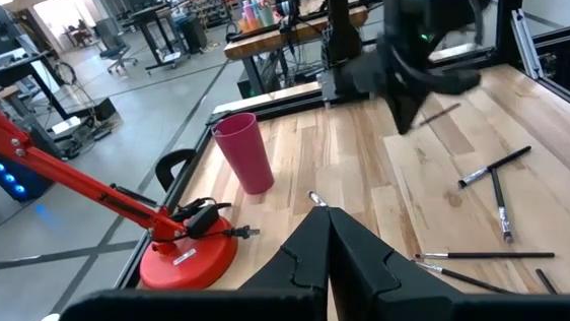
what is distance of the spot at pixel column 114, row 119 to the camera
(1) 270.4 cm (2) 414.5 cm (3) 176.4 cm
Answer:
(2)
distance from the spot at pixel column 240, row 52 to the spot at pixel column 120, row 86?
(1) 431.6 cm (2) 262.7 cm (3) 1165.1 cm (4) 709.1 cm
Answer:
(1)
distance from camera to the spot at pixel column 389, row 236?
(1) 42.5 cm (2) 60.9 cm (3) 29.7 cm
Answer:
(1)
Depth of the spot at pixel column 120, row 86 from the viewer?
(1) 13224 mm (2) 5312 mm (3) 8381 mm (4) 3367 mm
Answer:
(2)
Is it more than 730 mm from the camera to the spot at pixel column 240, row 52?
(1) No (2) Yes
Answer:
(2)
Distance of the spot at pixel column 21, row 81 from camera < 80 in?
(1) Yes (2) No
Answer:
(2)
